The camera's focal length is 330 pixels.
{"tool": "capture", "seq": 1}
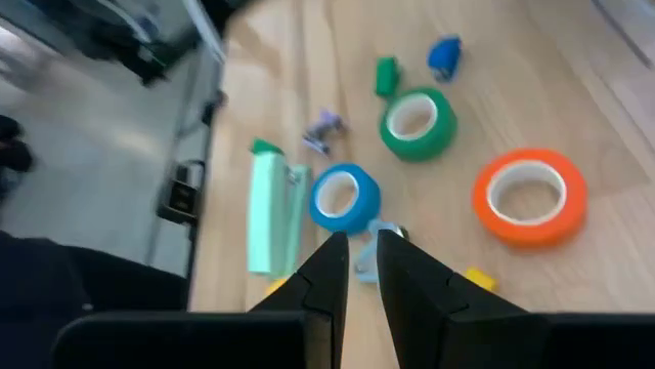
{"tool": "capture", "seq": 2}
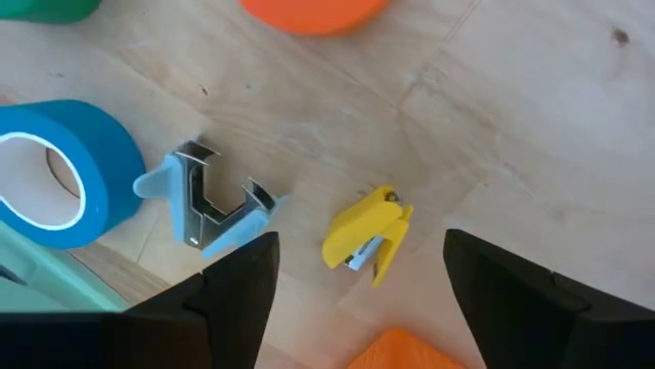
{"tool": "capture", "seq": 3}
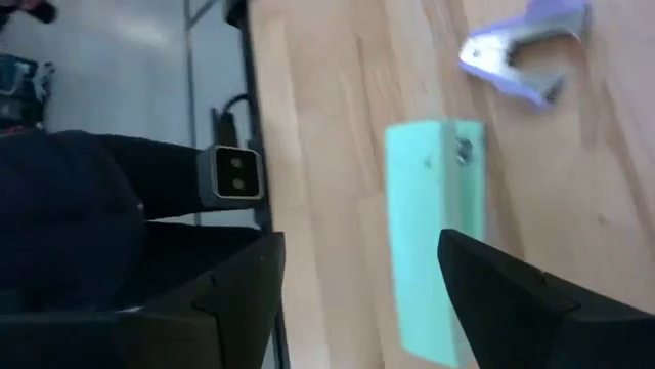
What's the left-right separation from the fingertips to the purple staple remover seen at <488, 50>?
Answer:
Right: 6.8 cm.
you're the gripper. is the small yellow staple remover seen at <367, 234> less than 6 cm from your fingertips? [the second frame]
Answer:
Yes.
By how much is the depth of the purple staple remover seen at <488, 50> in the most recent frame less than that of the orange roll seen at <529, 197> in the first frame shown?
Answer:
6.1 cm.
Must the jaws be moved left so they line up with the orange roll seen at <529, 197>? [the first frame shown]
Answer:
No.
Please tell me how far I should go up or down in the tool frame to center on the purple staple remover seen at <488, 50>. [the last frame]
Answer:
Up: 6.1 cm.
